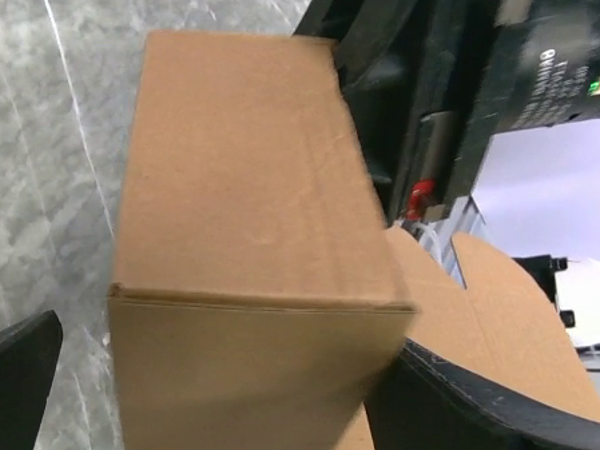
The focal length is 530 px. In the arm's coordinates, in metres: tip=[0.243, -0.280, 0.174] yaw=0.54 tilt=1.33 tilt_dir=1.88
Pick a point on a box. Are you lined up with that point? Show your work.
Box: at (261, 310)
Where the gripper would land if lowered vertically: (204, 328)
Error right in the picture ~ -0.023 m (measured parallel to the ground, though from here the point appears right of the landing spot)
Error up in the picture ~ -0.008 m (measured parallel to the ground, though from here the point appears above the landing spot)
Picture right, in the arm's axes = (cos(yaw), sin(yaw)) = (cos(0.54), sin(0.54)) = (0.858, 0.514)
Picture up, in the arm's axes = (-sin(yaw), cos(yaw)) = (-0.514, 0.858)
Move = error right * picture right + error up * picture up = -0.023 * (0.858, 0.514) + (-0.008) * (-0.514, 0.858) = (-0.016, -0.019) m
Target = tip + move = (0.243, -0.280) + (-0.016, -0.019) = (0.227, -0.299) m
Length of the move = sqrt((-0.016)**2 + (-0.019)**2) = 0.025 m
Lined up (within 0.02 m)? 0.025 >= 0.02, so no
